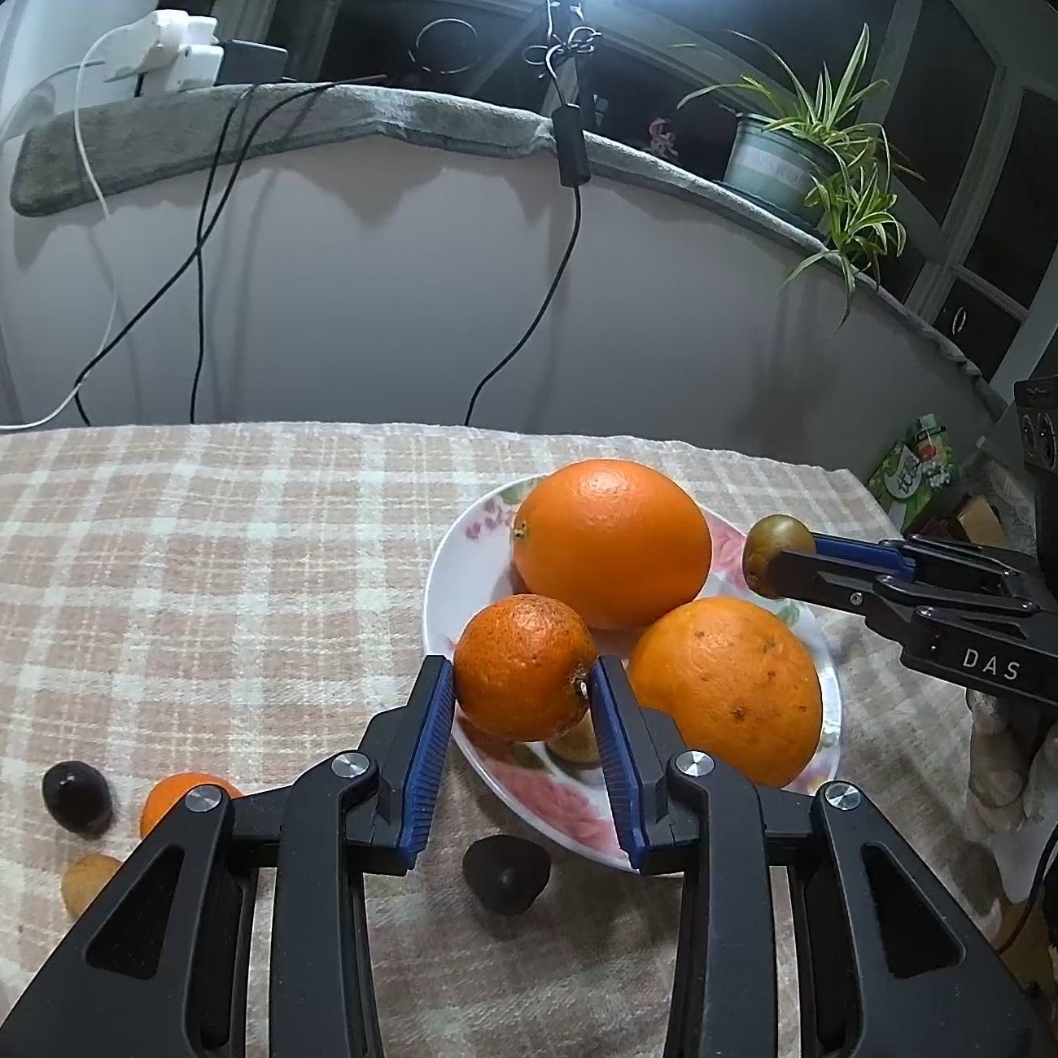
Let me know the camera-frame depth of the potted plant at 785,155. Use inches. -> 14.0
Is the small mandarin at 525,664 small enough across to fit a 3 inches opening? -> Yes.
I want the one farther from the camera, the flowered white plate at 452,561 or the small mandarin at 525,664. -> flowered white plate
